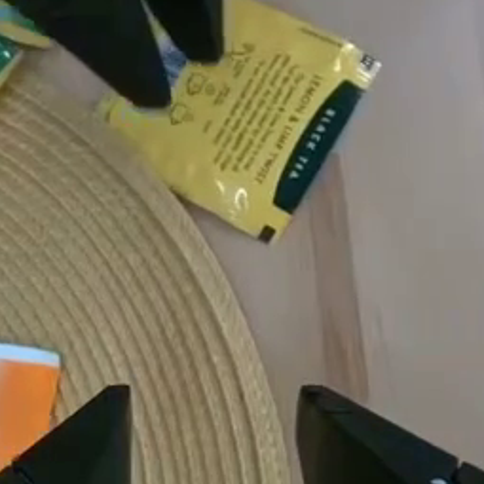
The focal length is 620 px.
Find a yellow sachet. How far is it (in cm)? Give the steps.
Position in the image: (240, 139)
Edges: (177, 192), (284, 13)
Size in pixels = √((284 - 177)² + (192 - 13)²) = 209 px
Real size ≈ 6.6 cm
Depth = focal length × real size / size in pixels = 620 × 6.6 / 209 = 19.6 cm
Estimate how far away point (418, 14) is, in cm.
18.6
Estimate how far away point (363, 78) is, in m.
0.188
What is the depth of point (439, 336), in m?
0.178
